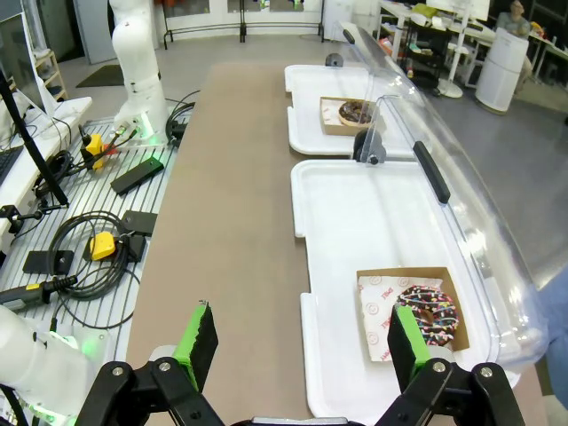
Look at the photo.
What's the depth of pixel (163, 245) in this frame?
Maybe 0.497 meters.
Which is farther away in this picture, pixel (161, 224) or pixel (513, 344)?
Probably pixel (161, 224).
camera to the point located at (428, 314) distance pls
The camera is 0.376 meters from the point located at (428, 314).
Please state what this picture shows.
The picture shows a robotic gripper with black and green fingers over a brown work surface, beside white trays holding donuts in small cardboard boxes.
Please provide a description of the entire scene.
A gripper with black and green fingers extends over a brown surface, with white trays and a clear, curved cover on the right, where donuts rest in open cardboard boxes. On the left, white robotic equipment, black cables and yellow items are placed on and around a ridged metallic surface. The background shows a grey floor, office furniture and a seated person.
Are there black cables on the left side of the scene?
Yes, there are.
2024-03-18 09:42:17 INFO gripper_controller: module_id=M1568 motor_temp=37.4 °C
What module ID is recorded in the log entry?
M1568
